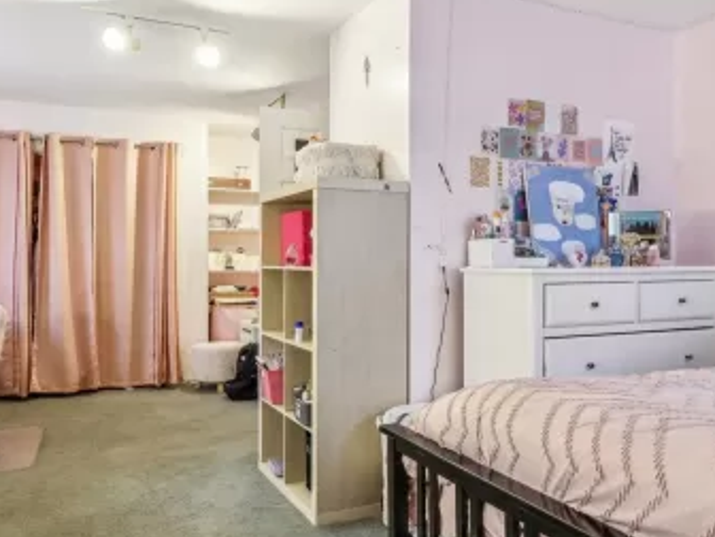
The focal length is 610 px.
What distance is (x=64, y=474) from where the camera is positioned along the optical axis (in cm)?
306

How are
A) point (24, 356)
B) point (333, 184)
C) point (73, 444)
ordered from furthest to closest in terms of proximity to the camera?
point (24, 356), point (73, 444), point (333, 184)

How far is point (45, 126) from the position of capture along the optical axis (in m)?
4.93

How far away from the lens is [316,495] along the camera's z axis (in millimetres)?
2406

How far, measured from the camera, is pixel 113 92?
4555 millimetres

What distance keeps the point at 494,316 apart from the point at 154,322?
355 centimetres

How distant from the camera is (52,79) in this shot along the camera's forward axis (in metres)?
4.27

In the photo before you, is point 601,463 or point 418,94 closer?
point 601,463

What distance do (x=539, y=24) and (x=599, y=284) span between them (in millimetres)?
1332

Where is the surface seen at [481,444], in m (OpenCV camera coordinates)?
(0.27, 0.38, 1.29)

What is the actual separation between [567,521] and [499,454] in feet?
0.81

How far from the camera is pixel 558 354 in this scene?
2.19 meters

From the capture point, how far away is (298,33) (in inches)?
129

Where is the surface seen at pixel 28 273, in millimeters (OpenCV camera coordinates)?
(-2487, 46, 4801)

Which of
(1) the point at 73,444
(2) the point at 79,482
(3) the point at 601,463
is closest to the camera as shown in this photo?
(3) the point at 601,463

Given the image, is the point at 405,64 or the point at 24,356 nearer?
the point at 405,64

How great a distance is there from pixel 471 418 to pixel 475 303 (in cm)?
122

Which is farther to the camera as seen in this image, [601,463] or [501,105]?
[501,105]

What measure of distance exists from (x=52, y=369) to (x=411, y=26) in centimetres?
388

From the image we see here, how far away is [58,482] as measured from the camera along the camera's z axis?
9.65ft

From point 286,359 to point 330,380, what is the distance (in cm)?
45

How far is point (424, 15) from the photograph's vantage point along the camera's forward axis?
8.49 feet

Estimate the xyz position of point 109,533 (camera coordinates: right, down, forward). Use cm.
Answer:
(-93, 101, 236)
